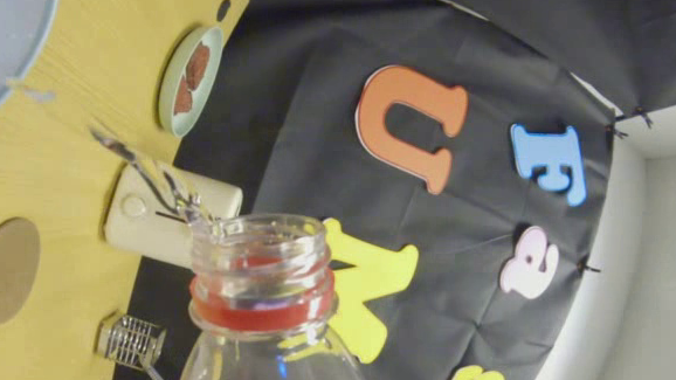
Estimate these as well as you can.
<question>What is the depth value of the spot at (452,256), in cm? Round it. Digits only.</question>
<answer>102</answer>
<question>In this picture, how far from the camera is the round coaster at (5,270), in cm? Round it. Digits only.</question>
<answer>21</answer>
